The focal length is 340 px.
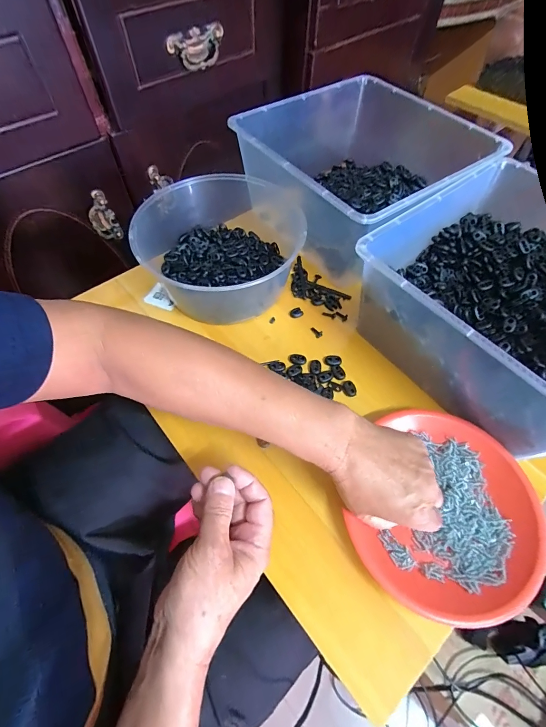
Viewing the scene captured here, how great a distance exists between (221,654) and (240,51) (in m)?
0.788

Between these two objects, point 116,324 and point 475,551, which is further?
point 475,551

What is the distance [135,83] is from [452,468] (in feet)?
2.092

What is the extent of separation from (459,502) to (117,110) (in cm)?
67.8

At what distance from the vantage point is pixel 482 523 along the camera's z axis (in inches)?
13.41

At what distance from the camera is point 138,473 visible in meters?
0.418

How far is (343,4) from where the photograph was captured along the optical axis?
541 mm

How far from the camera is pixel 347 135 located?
645 mm

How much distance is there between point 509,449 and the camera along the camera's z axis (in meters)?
0.361

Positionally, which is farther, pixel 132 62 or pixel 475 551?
pixel 132 62

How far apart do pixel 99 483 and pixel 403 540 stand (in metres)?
0.339

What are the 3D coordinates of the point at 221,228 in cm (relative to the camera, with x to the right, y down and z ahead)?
(-8.5, -22.1, 55.4)

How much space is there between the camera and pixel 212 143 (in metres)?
0.632

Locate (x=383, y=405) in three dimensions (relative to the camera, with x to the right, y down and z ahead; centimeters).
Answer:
(13.6, 5.1, 41.6)

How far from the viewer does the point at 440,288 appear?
0.465 metres

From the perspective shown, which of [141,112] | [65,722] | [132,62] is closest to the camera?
[65,722]

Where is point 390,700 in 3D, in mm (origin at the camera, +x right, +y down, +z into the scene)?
(98, 280, 280)

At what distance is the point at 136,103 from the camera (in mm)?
492

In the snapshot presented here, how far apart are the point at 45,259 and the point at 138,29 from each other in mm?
408

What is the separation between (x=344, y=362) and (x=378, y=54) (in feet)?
2.169

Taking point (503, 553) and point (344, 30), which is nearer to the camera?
point (503, 553)

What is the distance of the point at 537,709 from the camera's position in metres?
0.480

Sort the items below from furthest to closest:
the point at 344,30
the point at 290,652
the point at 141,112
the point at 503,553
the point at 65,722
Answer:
the point at 344,30 → the point at 141,112 → the point at 290,652 → the point at 503,553 → the point at 65,722
